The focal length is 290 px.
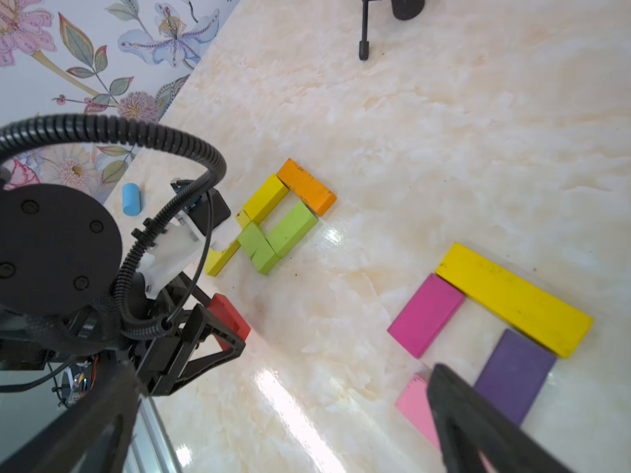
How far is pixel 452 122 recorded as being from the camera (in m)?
0.312

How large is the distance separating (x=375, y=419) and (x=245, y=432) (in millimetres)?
133

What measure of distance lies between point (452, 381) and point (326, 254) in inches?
9.26

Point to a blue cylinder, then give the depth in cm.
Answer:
[131,199], 51.2 cm

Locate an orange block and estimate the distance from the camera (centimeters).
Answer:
(306, 185), 34.8 centimeters

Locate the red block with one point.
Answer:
(231, 318)

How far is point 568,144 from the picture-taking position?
262mm

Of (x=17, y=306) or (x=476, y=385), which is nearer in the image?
(x=17, y=306)

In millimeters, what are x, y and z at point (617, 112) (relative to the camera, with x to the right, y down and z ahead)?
(242, -94, 255)

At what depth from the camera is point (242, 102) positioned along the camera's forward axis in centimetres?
49.4

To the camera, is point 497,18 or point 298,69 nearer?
point 497,18

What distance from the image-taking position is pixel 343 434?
0.258 metres

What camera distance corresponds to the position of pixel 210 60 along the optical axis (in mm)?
603

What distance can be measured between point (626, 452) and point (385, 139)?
28.5cm

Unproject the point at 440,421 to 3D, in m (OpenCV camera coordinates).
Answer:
(0.037, 0.052, 0.095)

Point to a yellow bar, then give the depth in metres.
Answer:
[513, 299], 0.228 metres

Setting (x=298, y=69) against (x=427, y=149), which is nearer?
(x=427, y=149)

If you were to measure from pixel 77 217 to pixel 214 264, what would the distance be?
0.257m

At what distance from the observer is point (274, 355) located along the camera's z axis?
308 millimetres

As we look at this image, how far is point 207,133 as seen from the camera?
51.0 centimetres

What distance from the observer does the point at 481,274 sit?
24.2 cm
